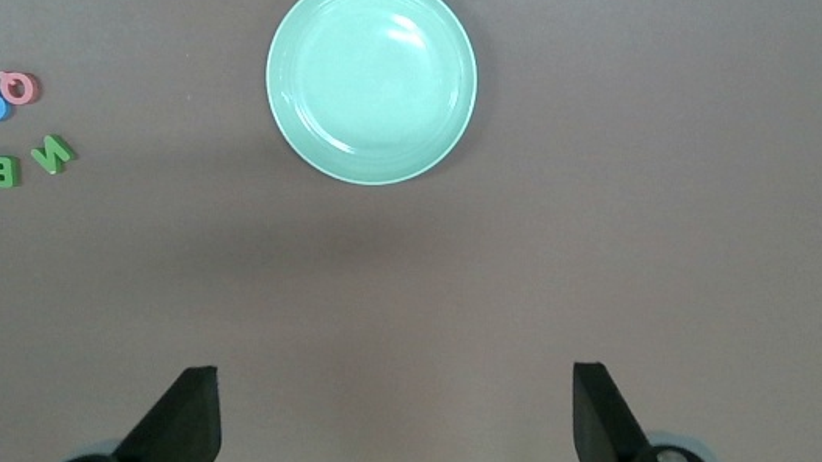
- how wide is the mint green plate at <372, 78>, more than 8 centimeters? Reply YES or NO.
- YES
